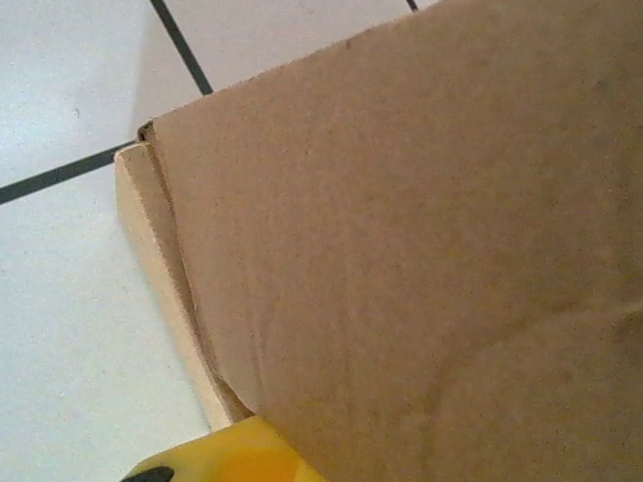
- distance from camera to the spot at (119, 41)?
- 5.9 in or so.
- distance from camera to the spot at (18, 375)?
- 4.9 in or so.
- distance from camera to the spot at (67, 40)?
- 5.7 in or so.
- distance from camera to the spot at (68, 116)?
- 5.5 in or so.
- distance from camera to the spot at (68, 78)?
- 5.6 in or so.
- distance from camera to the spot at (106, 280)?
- 5.3 in or so.
